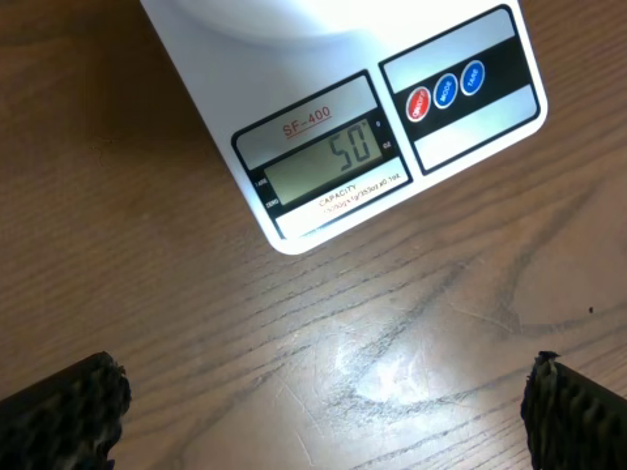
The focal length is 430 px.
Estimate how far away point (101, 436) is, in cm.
8.9
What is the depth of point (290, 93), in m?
0.181
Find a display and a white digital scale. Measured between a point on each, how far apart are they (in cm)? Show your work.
Display: at (325, 162), depth ≈ 19.1 cm
White digital scale: at (361, 95), depth ≈ 18.7 cm
Difference across the image ≈ 3.3 cm
Depth difference = 19.1 - 18.7 = 0.4 cm
Distance = sqrt(difference across the image^2 + depth difference^2) = sqrt(3.3^2 + 0.4^2) = 3.3 cm
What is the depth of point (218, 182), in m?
0.204
